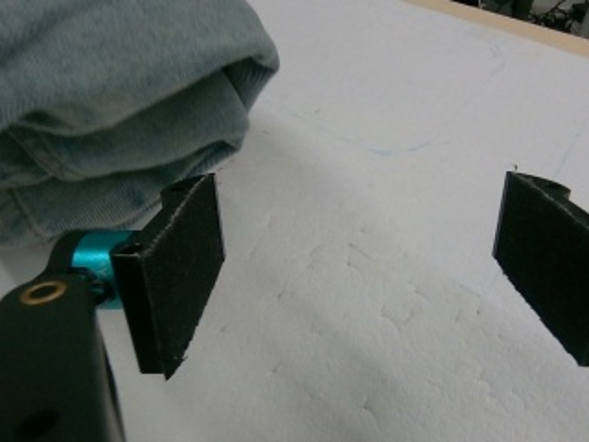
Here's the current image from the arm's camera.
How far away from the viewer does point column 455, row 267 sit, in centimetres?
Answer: Estimated at 18.4 cm.
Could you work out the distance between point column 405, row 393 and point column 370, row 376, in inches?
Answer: The distance is about 0.6 in.
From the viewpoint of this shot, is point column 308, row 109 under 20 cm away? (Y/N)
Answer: N
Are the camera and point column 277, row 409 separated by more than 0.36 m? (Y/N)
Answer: N
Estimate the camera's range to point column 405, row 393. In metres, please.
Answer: Maybe 0.150 m.
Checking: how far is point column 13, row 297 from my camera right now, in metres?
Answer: About 0.071 m from the camera.
